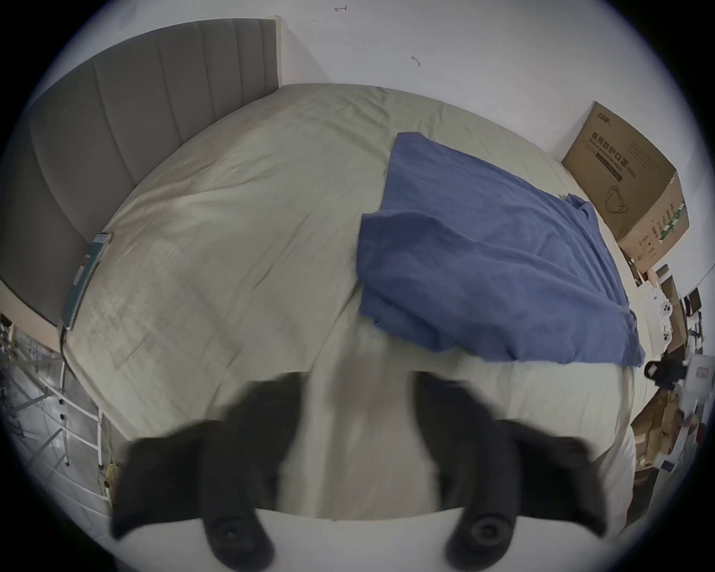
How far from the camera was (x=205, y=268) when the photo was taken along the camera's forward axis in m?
0.165

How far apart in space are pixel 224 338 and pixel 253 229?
11.0 centimetres

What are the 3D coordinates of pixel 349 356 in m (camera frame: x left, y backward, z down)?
(0.006, -0.143, 0.049)

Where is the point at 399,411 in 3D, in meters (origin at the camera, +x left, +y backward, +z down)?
(-0.029, -0.126, 0.085)

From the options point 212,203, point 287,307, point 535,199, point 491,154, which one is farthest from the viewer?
point 491,154

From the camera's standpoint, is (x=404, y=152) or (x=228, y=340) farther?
(x=404, y=152)

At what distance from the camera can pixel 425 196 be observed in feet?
0.776

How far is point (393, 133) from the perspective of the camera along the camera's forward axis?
0.334m

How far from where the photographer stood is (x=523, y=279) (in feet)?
0.611

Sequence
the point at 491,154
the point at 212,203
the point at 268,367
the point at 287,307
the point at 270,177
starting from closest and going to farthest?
1. the point at 268,367
2. the point at 287,307
3. the point at 212,203
4. the point at 270,177
5. the point at 491,154

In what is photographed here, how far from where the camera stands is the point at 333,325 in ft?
0.502

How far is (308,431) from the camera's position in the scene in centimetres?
11.4

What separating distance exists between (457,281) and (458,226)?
0.081 m

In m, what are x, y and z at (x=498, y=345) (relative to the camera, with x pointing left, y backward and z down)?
(-0.119, -0.149, 0.050)

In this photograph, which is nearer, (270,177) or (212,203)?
(212,203)

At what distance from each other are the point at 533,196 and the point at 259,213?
1.503 feet

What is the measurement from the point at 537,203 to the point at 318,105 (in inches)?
21.59

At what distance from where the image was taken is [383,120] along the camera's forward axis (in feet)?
1.214

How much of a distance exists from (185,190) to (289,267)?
0.234 m

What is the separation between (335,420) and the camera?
0.394 ft

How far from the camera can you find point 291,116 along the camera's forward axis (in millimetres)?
362

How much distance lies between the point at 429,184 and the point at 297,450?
0.314 m

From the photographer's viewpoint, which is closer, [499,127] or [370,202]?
[370,202]
